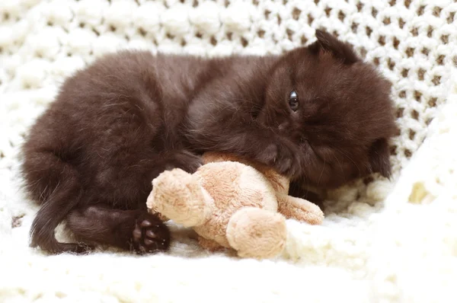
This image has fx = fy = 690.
the beige teddy bear located at (231, 205) depth (from camera) = 12.9 inches
